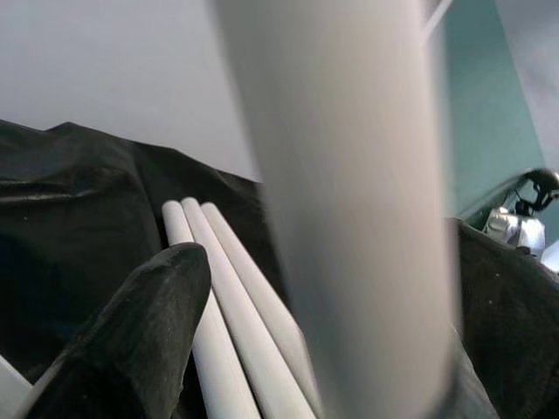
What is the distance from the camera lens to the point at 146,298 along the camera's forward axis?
0.067 metres

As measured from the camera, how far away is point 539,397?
63 mm

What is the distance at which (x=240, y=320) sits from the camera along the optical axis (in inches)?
9.97

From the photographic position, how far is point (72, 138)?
500 mm

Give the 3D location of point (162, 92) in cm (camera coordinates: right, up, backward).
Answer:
(-18.5, 17.9, -53.6)

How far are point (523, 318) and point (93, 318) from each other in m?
0.079

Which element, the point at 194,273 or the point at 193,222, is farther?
the point at 193,222

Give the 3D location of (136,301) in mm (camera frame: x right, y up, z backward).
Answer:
(-28, -17, -66)

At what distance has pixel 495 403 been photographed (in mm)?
68

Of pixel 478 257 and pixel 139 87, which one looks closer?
pixel 478 257

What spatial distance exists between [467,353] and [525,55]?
106.8cm

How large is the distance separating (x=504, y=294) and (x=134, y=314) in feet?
0.234

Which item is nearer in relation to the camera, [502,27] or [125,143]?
[125,143]

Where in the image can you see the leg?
(348, 200)

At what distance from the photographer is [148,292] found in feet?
0.225

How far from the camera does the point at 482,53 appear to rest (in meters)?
0.853

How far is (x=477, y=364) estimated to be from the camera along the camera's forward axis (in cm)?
7.4

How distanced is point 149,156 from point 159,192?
0.327ft
